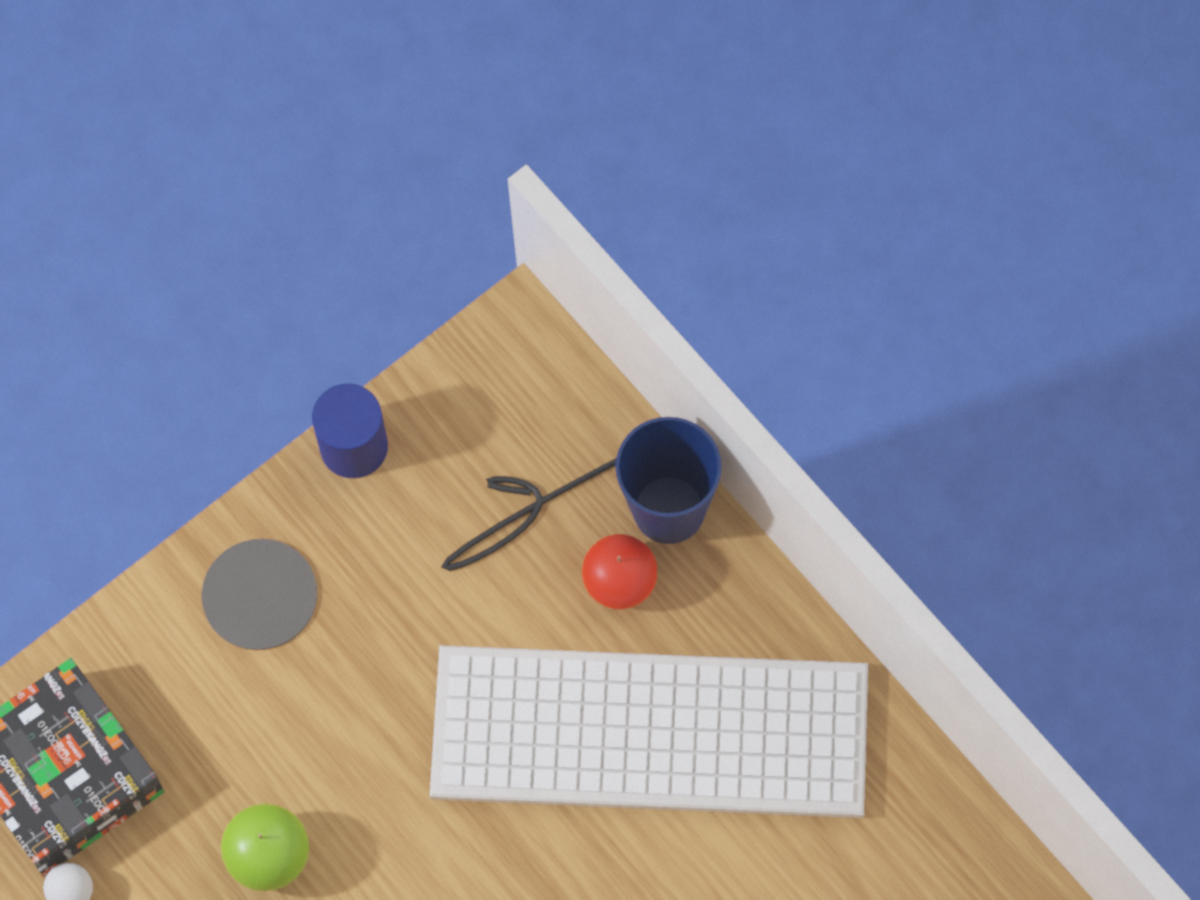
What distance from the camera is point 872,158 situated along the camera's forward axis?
440.0cm

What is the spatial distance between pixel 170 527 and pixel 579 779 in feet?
3.624

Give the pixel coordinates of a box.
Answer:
(67,768)

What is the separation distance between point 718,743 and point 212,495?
1.139 m

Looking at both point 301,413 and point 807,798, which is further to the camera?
point 301,413

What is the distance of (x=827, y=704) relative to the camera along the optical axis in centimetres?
329.3

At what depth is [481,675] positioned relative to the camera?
330.9 centimetres

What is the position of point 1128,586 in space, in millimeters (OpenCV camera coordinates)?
(563, 145, 4228)

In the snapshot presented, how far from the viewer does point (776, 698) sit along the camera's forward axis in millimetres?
3296

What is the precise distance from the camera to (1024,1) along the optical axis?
14.631 ft

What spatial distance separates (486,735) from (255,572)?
24.6 centimetres

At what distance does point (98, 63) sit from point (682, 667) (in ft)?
4.757

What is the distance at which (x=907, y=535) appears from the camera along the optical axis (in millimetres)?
4252

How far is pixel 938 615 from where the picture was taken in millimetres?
4222

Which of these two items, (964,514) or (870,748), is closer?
(870,748)

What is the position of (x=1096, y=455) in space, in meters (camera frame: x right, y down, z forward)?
(0.535, 0.006, 4.278)

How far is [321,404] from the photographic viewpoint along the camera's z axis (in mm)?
3327

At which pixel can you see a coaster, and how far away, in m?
(259, 594), 3.349 m
